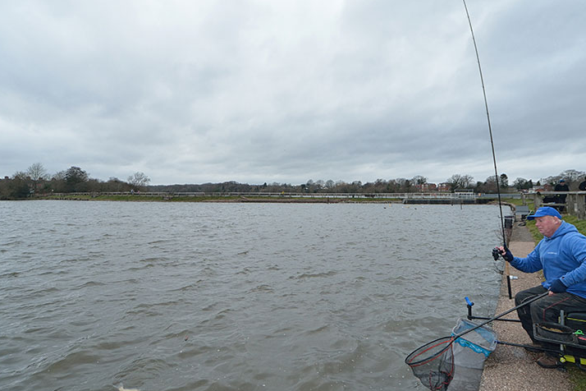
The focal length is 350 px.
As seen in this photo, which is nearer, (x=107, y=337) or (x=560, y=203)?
(x=107, y=337)

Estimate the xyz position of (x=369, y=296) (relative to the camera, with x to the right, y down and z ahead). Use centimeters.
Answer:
(211, 273, 956)

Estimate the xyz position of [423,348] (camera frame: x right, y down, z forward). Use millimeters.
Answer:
(1819, 2097, 4861)

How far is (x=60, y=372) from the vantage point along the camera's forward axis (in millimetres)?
6076

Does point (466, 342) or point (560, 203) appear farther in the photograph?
point (560, 203)

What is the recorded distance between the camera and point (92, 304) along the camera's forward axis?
945 cm

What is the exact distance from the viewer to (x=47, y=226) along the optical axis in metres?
31.6

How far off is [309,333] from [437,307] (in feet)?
11.0

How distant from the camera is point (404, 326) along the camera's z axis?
292 inches

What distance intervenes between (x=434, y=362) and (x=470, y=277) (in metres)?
7.66

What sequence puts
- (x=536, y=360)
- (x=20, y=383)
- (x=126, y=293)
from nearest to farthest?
(x=536, y=360), (x=20, y=383), (x=126, y=293)

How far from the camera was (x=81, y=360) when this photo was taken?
6.46 meters

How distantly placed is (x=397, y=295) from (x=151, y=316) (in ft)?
20.3

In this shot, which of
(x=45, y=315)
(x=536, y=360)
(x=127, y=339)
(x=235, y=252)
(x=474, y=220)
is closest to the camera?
(x=536, y=360)

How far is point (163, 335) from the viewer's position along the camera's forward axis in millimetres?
7369

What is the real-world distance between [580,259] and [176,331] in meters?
7.10

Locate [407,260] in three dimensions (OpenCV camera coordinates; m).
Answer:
(4.78, 2.68, 14.41)

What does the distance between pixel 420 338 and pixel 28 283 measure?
11.7 m

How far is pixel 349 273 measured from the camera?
12.4m

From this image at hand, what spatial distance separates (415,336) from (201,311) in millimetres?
4913

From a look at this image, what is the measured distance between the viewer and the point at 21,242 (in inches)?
833

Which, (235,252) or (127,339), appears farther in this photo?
(235,252)

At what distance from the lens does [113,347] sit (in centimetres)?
693
